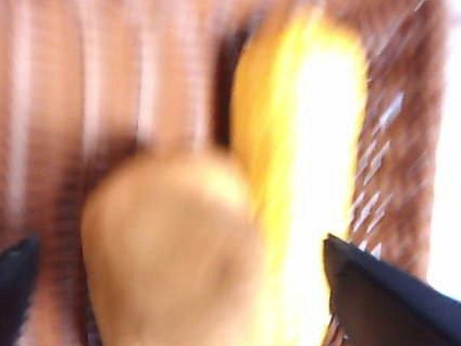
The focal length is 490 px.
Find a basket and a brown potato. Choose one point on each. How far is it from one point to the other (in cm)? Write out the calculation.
Basket: pixel (2, 68), depth ≈ 18.4 cm
Brown potato: pixel (174, 248), depth ≈ 16.3 cm
Difference across the image ≈ 9.0 cm
Depth difference = 18.4 - 16.3 = 2.1 cm
Distance = sqrt(difference across the image^2 + depth difference^2) = sqrt(9.0^2 + 2.1^2) = 9.2 cm
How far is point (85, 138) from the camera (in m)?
0.193
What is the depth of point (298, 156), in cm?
19.8
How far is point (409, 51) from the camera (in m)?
0.228
